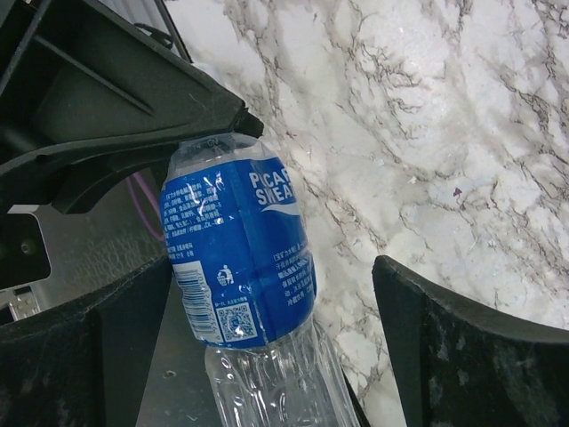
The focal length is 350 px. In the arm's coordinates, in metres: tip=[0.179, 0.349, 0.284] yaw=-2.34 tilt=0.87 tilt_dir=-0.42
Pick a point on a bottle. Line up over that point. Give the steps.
Bottle: pixel (240, 255)
Spot straight below the gripper: (273, 261)
Gap right in the image ≈ -0.001 m
Gap up in the image ≈ 0.007 m
Image right, in the arm's axes = (cos(yaw), sin(yaw)) = (cos(-2.34), sin(-2.34)) = (-0.696, -0.718)
Image up, in the arm's axes = (-sin(yaw), cos(yaw)) = (0.718, -0.696)
Move = gap right * image right + gap up * image up = -0.001 * (-0.696, -0.718) + 0.007 * (0.718, -0.696) = (0.006, -0.004) m
New position = tip + move = (0.179, 0.349) + (0.006, -0.004) = (0.185, 0.345) m
Length of the move = sqrt(0.006^2 + (-0.004)^2) = 0.007 m
Lined up to begin with (within 0.02 m)? 0.007 < 0.02, so yes
